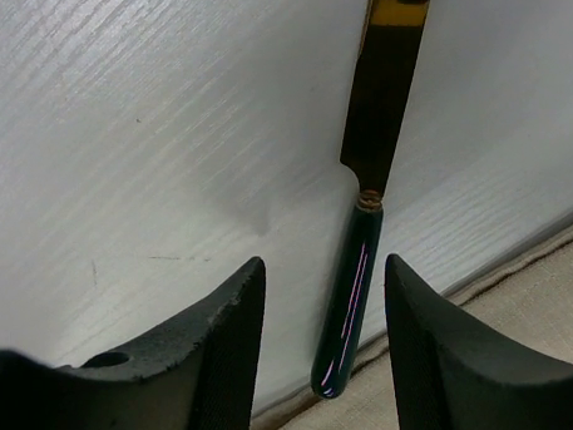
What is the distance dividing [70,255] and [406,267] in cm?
10.8

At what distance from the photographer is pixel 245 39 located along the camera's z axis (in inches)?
5.18

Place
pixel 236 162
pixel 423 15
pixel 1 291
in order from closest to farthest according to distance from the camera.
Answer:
1. pixel 423 15
2. pixel 236 162
3. pixel 1 291

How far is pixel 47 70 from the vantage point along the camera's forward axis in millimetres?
135

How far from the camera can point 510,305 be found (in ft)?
0.585

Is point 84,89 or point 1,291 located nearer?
point 84,89

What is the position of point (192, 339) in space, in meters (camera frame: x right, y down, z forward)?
(-0.016, 0.022, 0.088)

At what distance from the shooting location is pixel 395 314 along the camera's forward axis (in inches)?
4.66

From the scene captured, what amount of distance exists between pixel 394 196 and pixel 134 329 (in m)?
0.104

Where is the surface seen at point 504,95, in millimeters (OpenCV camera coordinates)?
(65, -36, 140)

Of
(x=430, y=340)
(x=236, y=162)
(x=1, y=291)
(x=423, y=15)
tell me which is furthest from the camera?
(x=1, y=291)

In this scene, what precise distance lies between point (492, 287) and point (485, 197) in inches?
1.51

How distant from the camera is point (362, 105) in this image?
5.55 inches

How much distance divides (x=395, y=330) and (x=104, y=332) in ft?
0.372

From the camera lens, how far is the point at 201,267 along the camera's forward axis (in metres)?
0.169

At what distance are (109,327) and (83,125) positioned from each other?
0.076 m

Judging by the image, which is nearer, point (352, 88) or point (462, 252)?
point (352, 88)

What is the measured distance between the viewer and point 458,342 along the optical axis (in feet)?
0.269

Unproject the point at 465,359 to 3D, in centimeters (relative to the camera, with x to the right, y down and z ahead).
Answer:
(2.7, 2.2, 7.3)

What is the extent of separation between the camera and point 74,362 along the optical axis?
19.0cm

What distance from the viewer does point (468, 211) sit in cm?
16.0

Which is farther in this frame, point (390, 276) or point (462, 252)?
point (462, 252)

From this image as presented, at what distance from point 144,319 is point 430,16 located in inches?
5.40
